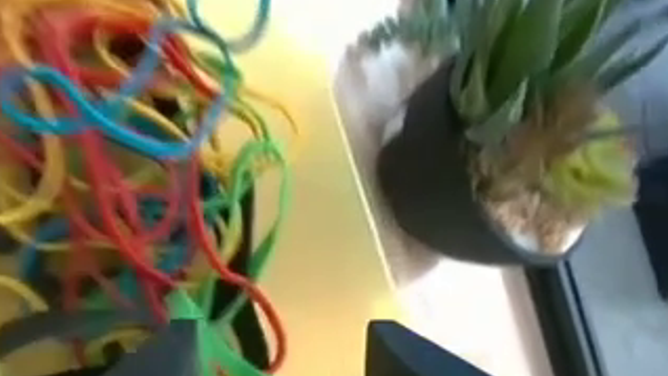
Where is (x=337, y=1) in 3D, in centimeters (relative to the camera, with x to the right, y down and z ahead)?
(0.0, -9.1, 34.5)

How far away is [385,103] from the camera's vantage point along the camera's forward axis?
34.8 centimetres

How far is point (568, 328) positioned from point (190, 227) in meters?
0.258

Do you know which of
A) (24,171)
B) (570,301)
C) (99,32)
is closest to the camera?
(24,171)

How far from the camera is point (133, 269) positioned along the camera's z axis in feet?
0.615

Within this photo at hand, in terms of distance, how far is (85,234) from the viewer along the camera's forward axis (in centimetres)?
18.1

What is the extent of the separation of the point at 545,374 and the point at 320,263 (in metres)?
0.209

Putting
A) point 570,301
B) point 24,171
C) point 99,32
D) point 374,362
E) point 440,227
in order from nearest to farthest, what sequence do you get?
point 374,362 < point 24,171 < point 99,32 < point 440,227 < point 570,301

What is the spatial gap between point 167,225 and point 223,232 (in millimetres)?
24

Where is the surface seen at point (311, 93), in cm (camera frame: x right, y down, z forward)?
(-0.8, -3.0, 22.3)

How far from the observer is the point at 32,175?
0.601ft

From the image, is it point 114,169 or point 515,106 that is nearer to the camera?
point 114,169

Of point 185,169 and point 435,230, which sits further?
point 435,230

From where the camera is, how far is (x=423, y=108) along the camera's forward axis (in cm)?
29.7

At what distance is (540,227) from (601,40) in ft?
0.251

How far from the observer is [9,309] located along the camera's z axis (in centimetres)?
17.7

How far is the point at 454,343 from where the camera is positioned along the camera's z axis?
13.28 inches

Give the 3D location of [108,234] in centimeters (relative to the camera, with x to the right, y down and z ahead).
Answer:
(-6.2, 1.2, 18.0)

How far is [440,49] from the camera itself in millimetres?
383

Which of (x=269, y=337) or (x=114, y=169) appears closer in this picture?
(x=114, y=169)

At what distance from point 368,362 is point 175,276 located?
10.0 centimetres

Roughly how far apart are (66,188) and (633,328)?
2402mm

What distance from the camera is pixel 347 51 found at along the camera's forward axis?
0.340 m
